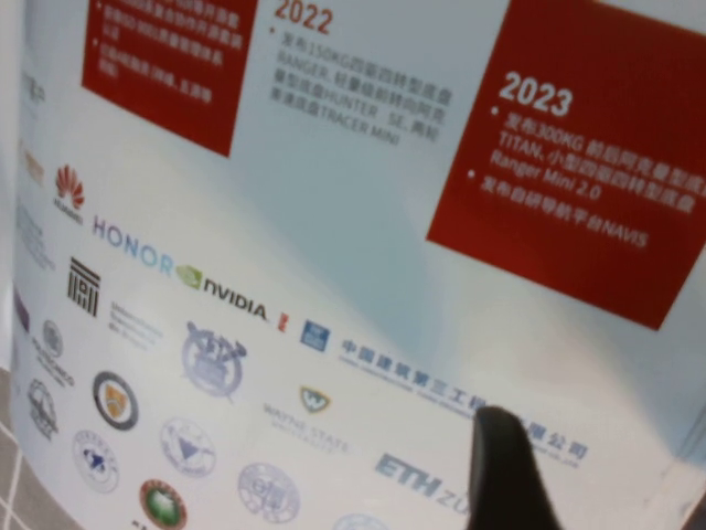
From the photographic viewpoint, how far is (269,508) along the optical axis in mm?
164

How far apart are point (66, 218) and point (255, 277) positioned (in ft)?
0.19

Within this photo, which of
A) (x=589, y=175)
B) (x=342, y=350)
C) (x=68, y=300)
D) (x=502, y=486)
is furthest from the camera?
(x=68, y=300)

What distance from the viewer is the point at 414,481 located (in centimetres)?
14.4

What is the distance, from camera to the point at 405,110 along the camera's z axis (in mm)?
122

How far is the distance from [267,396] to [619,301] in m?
0.08

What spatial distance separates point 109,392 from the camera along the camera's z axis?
0.18 metres

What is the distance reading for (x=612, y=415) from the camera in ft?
0.41

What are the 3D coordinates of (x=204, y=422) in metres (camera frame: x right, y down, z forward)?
(-0.036, 0.035, 0.164)

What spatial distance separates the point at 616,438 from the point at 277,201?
80 mm

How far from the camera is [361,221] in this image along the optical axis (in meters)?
0.13

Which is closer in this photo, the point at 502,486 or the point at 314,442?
the point at 502,486

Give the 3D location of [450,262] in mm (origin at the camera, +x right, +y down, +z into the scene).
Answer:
(19, -3, 127)

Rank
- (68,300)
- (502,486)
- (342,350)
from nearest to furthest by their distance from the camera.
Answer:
1. (502,486)
2. (342,350)
3. (68,300)

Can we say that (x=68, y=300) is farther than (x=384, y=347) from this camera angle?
Yes

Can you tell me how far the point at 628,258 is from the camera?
4.54 inches

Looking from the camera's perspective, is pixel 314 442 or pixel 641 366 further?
pixel 314 442

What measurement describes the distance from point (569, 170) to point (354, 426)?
70 mm

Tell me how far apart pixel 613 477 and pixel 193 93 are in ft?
0.37

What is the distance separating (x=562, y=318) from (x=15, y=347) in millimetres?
167

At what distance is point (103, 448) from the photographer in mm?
187

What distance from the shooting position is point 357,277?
136 millimetres

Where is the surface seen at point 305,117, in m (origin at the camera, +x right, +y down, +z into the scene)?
(-0.009, -0.032, 0.130)
